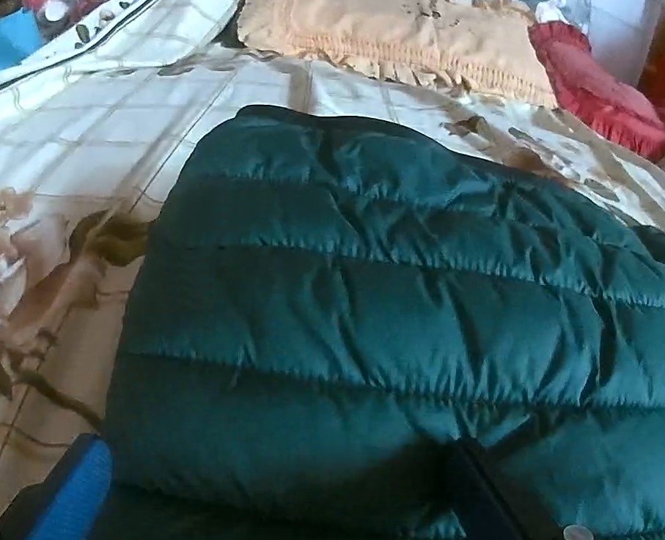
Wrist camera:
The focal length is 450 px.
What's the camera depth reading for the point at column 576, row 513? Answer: 99 millimeters
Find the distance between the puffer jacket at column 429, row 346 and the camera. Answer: 124 millimeters
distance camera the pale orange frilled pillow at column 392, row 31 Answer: 794 millimeters
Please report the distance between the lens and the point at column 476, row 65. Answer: 798 millimeters
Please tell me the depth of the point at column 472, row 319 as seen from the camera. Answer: 129 millimeters
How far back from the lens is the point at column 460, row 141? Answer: 462 millimeters
